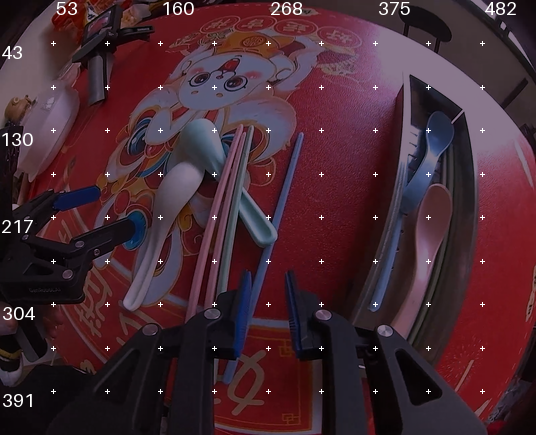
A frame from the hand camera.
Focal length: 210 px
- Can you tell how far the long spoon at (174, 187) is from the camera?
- The long spoon at (174, 187) sits about 0.156 meters away.
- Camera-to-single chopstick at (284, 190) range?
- Maybe 0.160 meters.
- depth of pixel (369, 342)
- 0.065 meters or so.
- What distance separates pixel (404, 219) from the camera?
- Estimated at 0.151 meters.
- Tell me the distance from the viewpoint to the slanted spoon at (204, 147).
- Close to 0.162 meters.
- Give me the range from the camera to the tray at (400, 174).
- The tray at (400, 174) sits about 0.118 meters away.
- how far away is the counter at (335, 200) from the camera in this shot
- About 0.160 meters.
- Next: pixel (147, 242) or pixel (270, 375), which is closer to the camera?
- That would be pixel (270, 375).
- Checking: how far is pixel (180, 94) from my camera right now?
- It's 0.202 meters away.
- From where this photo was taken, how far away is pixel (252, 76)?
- Roughly 0.197 meters from the viewpoint.
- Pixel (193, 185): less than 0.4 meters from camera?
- yes
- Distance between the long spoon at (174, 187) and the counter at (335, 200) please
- Best guess: 0.132 meters.
